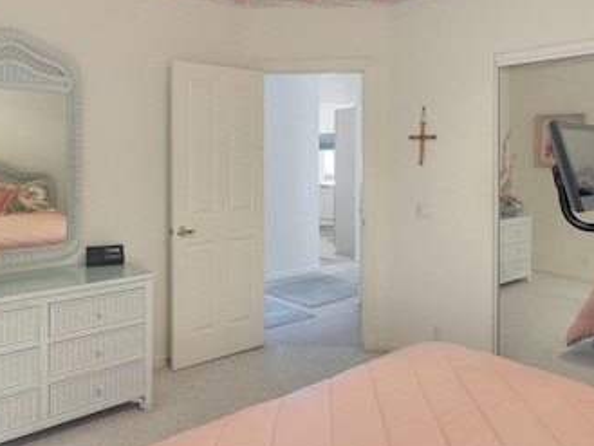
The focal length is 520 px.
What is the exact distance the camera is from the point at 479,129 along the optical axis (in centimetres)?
326

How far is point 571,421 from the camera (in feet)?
5.16

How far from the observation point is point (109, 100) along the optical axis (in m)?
3.05

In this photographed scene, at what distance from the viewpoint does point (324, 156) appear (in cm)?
1065

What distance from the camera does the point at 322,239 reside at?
8.82 meters

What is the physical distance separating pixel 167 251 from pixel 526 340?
227 cm

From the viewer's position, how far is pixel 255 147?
371 centimetres

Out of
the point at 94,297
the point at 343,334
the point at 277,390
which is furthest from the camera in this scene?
the point at 343,334

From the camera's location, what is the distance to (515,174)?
316cm

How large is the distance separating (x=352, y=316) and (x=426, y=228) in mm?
1402

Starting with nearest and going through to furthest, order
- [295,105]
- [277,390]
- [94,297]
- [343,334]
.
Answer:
[94,297], [277,390], [343,334], [295,105]

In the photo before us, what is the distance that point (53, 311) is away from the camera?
8.29ft

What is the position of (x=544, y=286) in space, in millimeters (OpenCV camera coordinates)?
(1389, 337, 3094)

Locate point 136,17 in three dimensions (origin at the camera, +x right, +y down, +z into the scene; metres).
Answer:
(-1.03, -1.32, 3.11)

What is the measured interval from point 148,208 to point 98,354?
0.99m

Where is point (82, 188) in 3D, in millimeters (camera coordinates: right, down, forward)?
(-1283, -211, 2987)

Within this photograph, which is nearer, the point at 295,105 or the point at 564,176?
the point at 564,176

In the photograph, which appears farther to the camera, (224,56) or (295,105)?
(295,105)

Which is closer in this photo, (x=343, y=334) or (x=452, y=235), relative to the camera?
(x=452, y=235)

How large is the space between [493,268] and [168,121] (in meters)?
2.25

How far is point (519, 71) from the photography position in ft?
10.1

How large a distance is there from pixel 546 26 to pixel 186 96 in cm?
218

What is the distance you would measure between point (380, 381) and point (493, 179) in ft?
6.21
